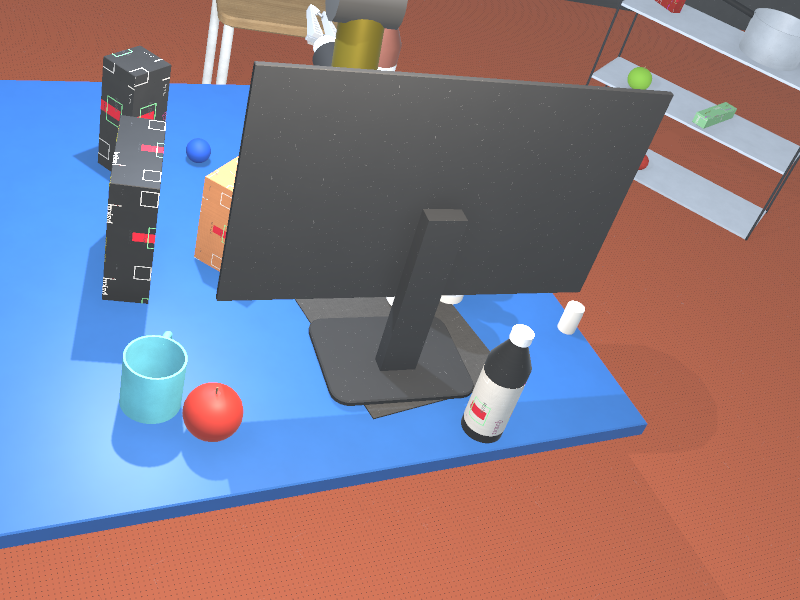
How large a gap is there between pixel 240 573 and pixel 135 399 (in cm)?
74.6

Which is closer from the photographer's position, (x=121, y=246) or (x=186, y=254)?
(x=121, y=246)

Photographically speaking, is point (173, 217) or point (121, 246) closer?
point (121, 246)

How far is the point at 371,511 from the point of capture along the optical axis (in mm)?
2006

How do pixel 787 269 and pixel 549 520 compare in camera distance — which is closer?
pixel 549 520

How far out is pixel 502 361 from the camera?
1250 mm

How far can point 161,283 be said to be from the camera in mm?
1417

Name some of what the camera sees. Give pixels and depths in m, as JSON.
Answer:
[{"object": "ball", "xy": [198, 150], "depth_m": 1.643}, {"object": "cylinder", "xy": [571, 317], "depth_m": 1.540}]

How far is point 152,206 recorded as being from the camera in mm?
1267

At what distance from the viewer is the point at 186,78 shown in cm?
315.7

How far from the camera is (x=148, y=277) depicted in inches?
52.95

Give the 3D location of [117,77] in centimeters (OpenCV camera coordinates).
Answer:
(-43.6, -34.3, 148.2)

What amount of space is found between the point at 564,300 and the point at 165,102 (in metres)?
1.494

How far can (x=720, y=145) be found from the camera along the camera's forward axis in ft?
12.363

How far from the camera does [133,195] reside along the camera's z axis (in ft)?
4.108

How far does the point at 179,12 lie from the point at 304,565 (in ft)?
7.688

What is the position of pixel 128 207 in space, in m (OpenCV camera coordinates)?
(-0.357, -0.122, 1.263)

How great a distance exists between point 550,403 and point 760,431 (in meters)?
1.315
